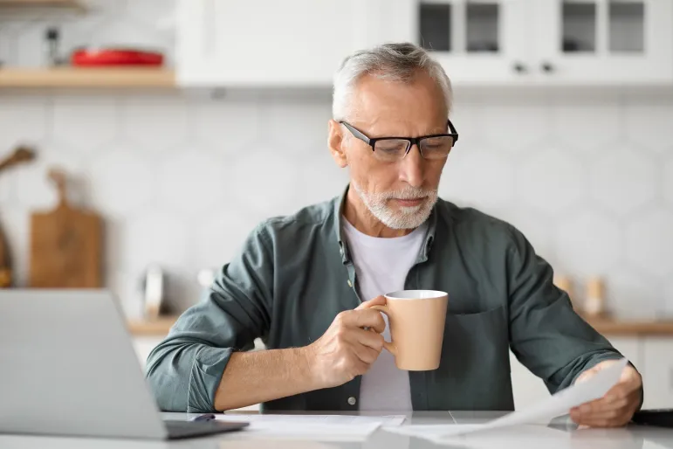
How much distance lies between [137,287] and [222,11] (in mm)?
1054

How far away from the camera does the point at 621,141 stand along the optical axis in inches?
111

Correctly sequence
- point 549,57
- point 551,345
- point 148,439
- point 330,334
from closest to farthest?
1. point 148,439
2. point 330,334
3. point 551,345
4. point 549,57

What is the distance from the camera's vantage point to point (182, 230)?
2.91m

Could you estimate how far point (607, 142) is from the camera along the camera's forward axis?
2.83 metres

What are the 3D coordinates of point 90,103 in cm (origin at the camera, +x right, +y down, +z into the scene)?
(-91, -45, 292)

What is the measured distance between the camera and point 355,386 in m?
1.43

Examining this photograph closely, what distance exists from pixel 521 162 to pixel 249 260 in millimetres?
1569

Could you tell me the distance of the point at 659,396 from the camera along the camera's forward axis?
8.20ft

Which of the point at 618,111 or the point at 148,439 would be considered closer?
the point at 148,439

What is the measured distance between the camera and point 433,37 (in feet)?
8.33

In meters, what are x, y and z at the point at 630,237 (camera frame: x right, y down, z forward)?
(1.06, 0.05, 2.82)

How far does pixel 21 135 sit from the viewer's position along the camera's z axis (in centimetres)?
293

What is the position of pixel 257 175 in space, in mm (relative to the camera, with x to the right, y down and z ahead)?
(-290, -182, 2895)

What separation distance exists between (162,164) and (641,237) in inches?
69.3

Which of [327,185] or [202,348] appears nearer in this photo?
[202,348]

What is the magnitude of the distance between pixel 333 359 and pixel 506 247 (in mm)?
512

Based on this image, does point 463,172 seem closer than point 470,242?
No

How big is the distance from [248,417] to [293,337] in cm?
38

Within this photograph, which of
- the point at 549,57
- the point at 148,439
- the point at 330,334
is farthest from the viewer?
the point at 549,57

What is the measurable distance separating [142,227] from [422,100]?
172cm

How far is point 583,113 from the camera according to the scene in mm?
2826

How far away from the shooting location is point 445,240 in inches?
62.9
